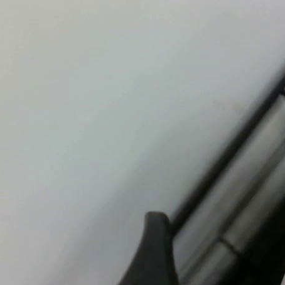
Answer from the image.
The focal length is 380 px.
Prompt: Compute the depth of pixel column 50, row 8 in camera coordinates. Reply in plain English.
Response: Estimated at 15.9 centimetres.

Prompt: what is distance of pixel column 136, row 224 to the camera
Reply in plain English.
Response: Its depth is about 25.7 centimetres.

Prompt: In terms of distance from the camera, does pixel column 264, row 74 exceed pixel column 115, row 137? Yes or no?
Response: yes

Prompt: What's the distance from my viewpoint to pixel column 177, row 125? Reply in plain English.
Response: Its depth is about 24.1 centimetres.

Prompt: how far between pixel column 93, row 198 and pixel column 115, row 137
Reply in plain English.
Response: Somewhere around 4.0 centimetres.

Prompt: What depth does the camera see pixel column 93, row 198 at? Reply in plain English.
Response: About 22.2 centimetres from the camera.

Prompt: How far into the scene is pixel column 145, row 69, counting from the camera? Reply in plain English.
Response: Maybe 20.6 centimetres.

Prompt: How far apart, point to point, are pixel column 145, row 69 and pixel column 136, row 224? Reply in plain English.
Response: 10.9 centimetres or so.

